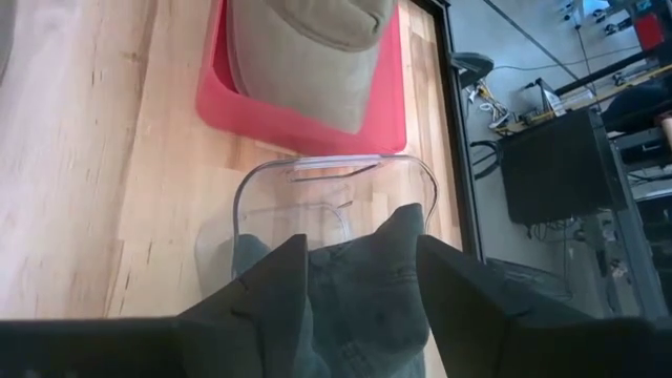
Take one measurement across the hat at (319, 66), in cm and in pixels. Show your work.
Real size ≈ 12.2 cm
Edge pixels: (231, 66), (375, 66)
Apparent size = 375 − 231 = 144 px
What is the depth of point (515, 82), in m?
2.804
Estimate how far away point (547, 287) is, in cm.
117.3
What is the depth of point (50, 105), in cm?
22.0
